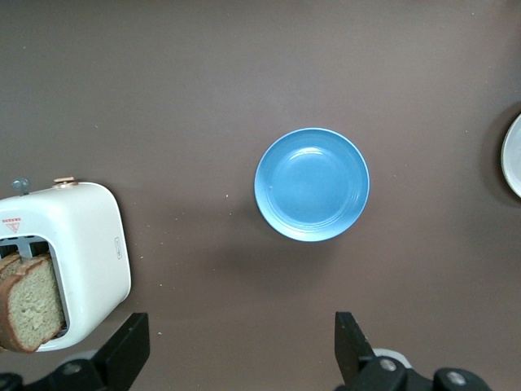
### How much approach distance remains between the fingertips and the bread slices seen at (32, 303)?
222 millimeters

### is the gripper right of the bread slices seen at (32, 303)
Yes

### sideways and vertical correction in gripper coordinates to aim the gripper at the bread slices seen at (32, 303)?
Left by 281 millimeters, down by 90 millimeters

